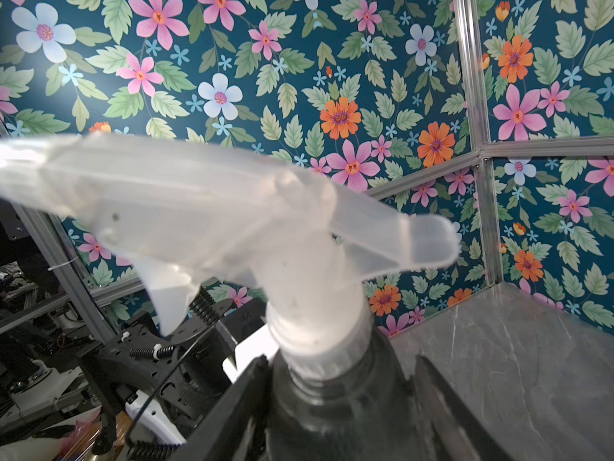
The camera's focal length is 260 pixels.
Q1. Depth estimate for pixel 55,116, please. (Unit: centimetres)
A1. 54 cm

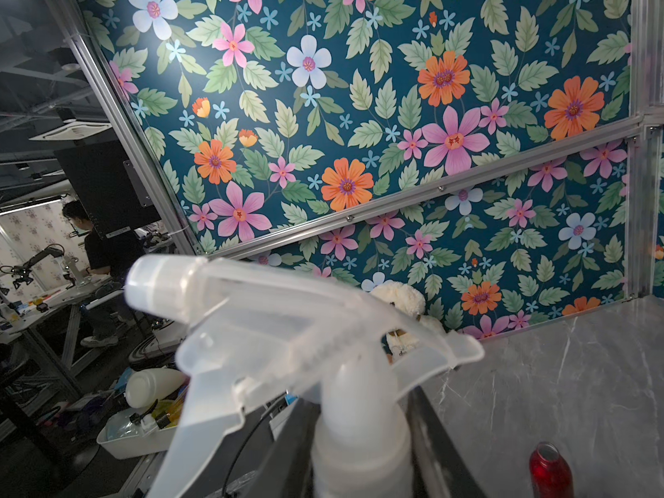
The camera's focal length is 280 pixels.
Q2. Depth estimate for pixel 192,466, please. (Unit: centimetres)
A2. 9 cm

